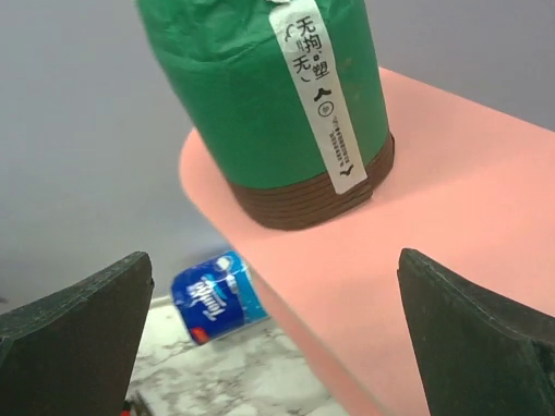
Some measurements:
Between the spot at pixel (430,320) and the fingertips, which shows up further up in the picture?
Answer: The fingertips
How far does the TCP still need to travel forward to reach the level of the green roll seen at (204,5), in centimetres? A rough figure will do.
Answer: 9 centimetres
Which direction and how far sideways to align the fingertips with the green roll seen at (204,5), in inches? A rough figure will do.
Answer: Left 1 inch
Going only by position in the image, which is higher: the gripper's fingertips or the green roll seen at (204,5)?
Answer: The green roll seen at (204,5)
